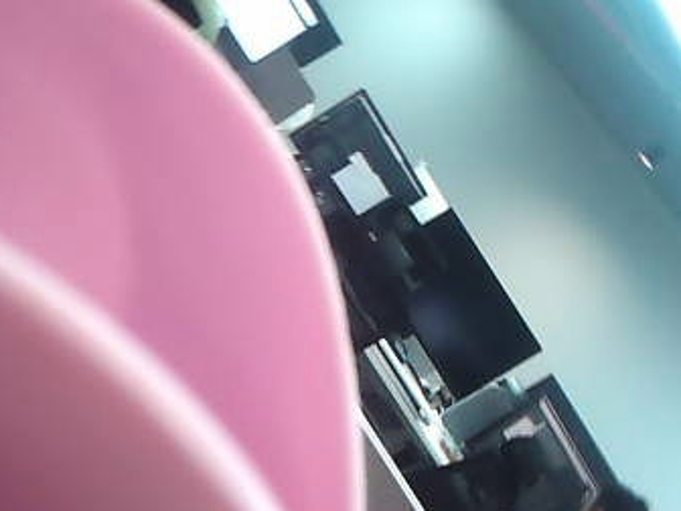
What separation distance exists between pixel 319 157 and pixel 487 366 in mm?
1058

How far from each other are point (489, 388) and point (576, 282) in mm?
1116

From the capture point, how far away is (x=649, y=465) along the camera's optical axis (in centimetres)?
455.6

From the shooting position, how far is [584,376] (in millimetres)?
4638

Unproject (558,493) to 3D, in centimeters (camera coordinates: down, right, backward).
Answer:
(90.7, 83.1, -370.7)

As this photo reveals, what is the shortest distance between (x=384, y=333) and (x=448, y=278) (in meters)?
0.345

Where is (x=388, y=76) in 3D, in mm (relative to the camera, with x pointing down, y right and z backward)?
(-955, 256, -4866)

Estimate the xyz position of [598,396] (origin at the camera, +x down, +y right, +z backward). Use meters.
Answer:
(0.671, 1.240, -4.619)

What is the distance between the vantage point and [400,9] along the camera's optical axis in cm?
493.3

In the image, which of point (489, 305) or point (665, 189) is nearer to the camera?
point (489, 305)

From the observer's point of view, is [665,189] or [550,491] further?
[665,189]

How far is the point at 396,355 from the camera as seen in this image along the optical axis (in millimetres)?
3578

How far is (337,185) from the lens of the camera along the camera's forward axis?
11.782 ft

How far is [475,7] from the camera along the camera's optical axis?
495.7 centimetres

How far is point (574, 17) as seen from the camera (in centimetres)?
498.1

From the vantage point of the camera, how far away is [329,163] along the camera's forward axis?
360.6cm

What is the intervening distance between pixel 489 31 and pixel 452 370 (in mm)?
2086

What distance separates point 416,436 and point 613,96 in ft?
7.799

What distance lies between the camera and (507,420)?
3.877 meters

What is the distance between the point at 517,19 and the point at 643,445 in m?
2.246
